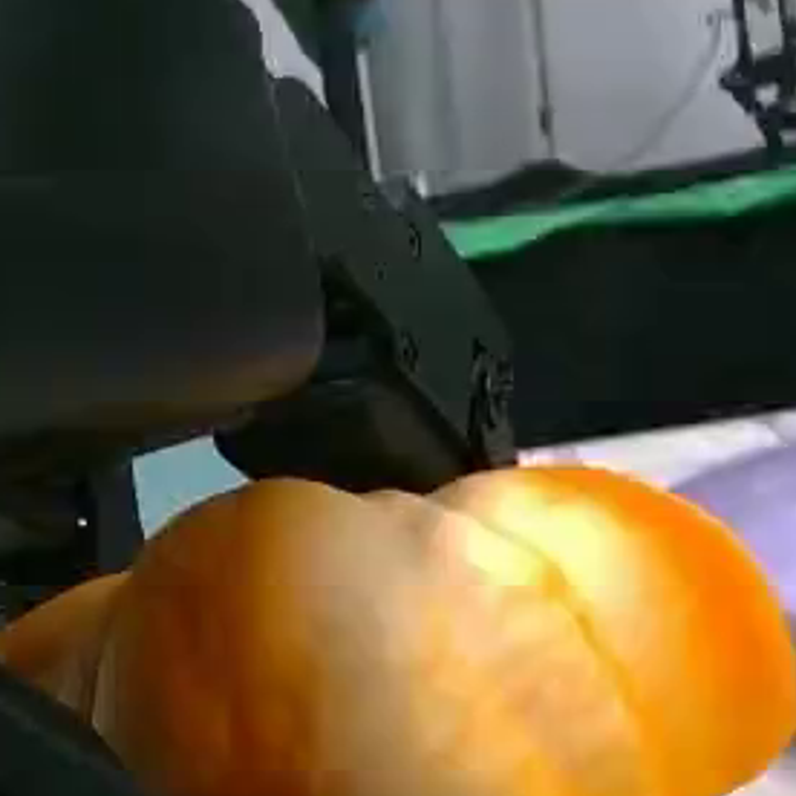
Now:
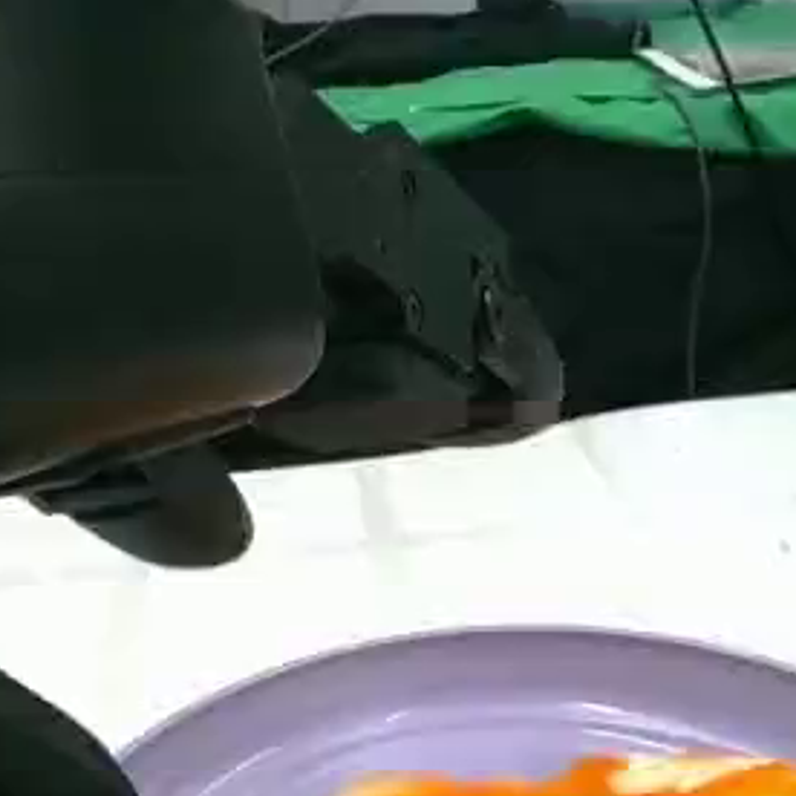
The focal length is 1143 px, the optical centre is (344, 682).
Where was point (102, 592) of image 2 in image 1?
hidden
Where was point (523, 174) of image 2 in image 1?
out of view
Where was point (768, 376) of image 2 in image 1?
out of view
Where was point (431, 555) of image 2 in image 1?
out of view
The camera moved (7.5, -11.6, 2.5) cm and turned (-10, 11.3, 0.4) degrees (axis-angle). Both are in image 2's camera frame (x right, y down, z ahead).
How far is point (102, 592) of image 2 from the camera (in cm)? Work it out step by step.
In image 1: hidden, so can't triangulate
Depth by eye ≈ 38.4 cm
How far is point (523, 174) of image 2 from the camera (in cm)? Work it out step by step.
In image 1: out of view, so can't triangulate
Depth by eye ≈ 70.5 cm
